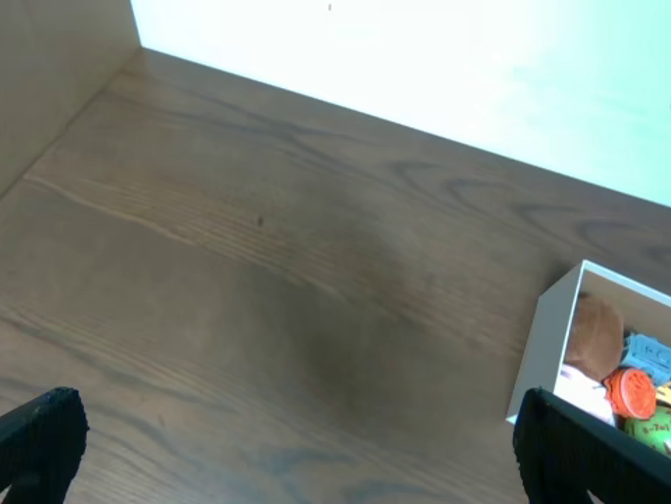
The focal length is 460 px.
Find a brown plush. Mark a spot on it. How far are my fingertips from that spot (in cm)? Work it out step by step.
Where the fingertips would meet: pixel (286, 412), depth ≈ 9.5 cm
Brown plush: pixel (599, 322), depth ≈ 50.3 cm
Forward = object depth - fingertip depth = 50.3 - 9.5 = 40.8 cm
Right of the fingertips ≈ 34.5 cm
Down from the fingertips ≈ 4.5 cm
Straight-line distance = sqrt(forward^2 + right^2 + down^2) = sqrt(40.8^2 + 34.5^2 + 4.5^2) = 53.6 cm
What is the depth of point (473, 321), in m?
0.592
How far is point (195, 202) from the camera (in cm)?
66.7
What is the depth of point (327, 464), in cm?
49.6
